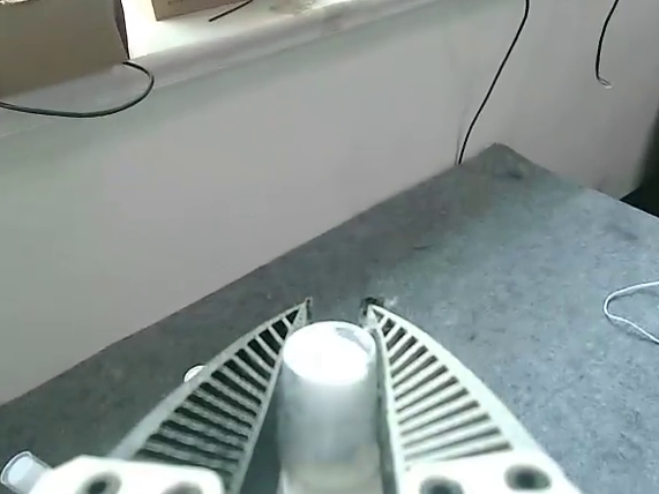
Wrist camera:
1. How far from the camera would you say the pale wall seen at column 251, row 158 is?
Its depth is about 50.5 cm.
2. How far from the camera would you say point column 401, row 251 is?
Its depth is about 58.7 cm.
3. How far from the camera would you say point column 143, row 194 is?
Its depth is about 45.5 cm.
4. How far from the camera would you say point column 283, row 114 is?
Its depth is about 50.3 cm.
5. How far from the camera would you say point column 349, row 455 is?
Its depth is about 11.1 cm.
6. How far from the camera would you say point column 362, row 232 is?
Its depth is about 61.8 cm.
